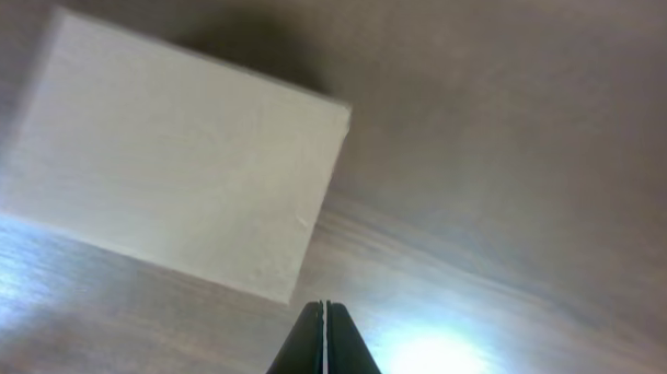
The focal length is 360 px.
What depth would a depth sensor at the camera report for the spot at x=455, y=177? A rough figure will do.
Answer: 351 mm
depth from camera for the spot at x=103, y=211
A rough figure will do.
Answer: 230 mm
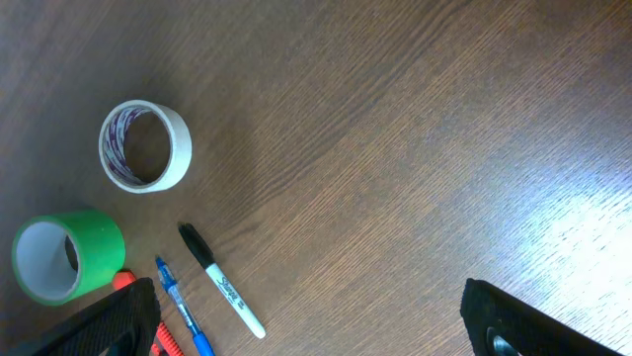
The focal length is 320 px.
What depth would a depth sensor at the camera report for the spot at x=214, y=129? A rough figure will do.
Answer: 318 mm
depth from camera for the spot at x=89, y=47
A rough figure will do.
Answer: 348 mm
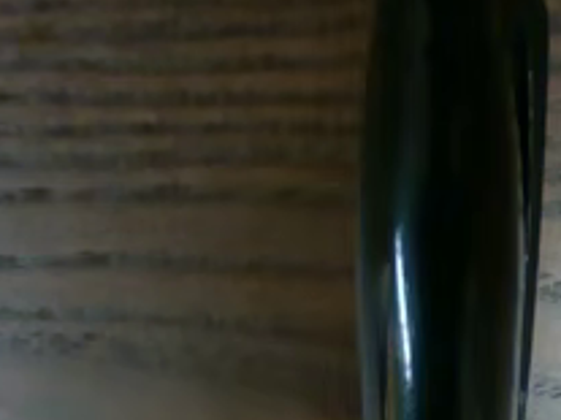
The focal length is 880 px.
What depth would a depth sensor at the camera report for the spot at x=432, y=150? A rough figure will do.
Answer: 62 mm
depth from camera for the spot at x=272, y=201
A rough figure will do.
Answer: 75 mm
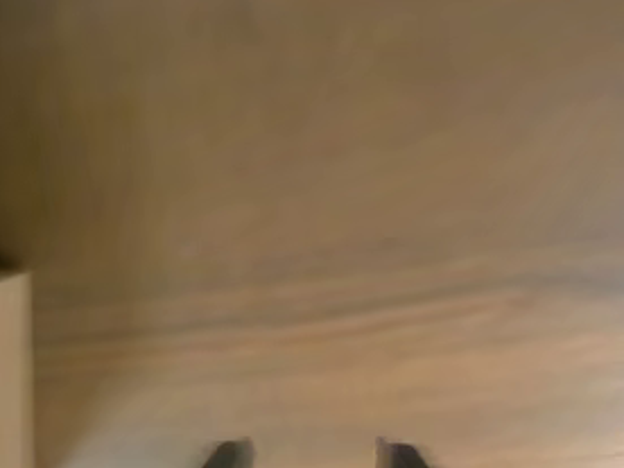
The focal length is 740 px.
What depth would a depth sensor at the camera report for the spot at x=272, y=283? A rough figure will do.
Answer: 361 mm
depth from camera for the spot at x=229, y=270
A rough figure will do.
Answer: 366 mm
